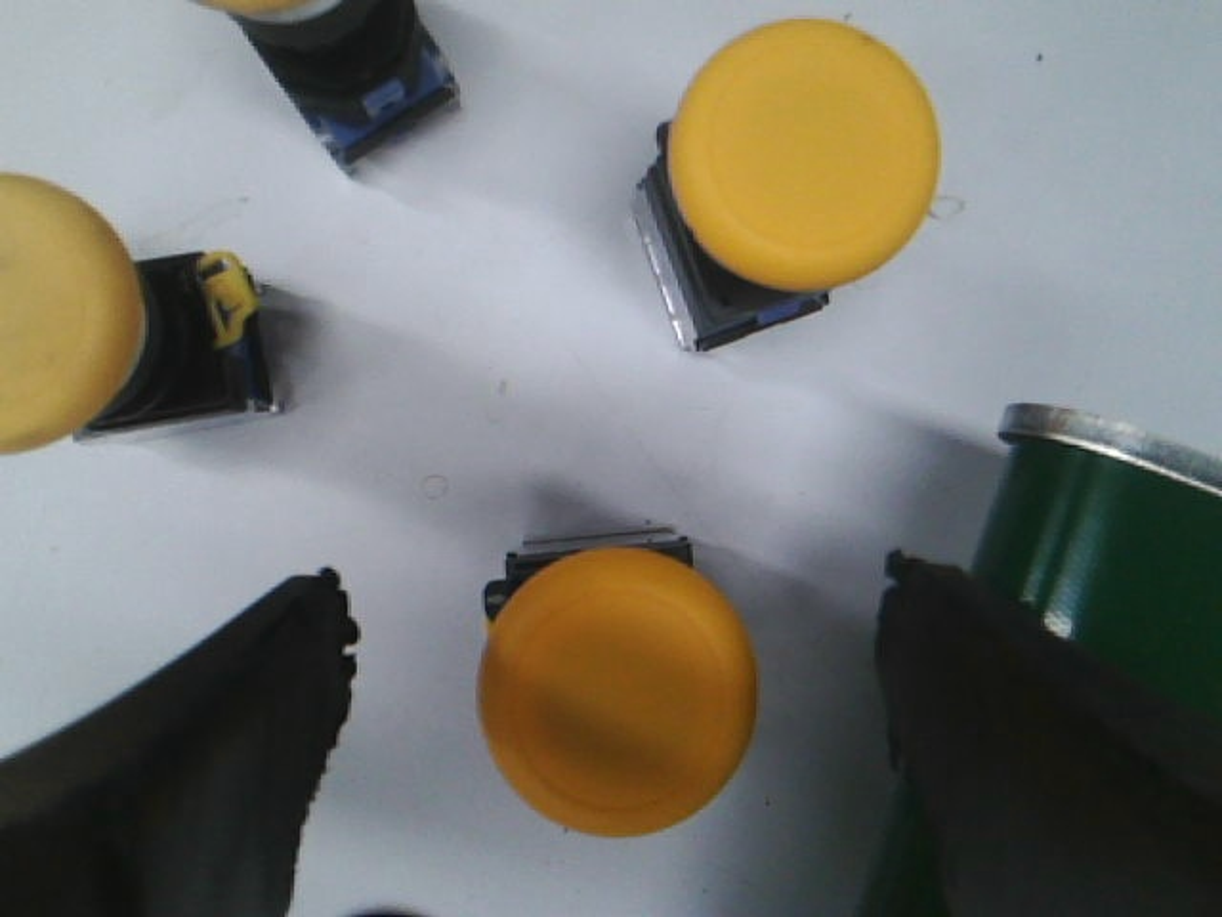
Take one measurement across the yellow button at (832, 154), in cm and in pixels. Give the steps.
True size ~ 3.8 cm
Opposite edges: (669, 154), (938, 154)
Size in the image = 938 - 669 = 269 px
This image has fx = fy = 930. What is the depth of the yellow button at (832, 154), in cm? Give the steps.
Depth = focal length * true size / size in the image = 930 * 3.8 / 269 = 13.1 cm
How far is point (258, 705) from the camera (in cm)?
9.0
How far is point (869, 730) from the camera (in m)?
0.204
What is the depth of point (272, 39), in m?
0.154
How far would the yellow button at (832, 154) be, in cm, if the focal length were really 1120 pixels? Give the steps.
Depth = focal length * true size / size in the image = 1120 * 3.8 / 269 = 15.8 cm
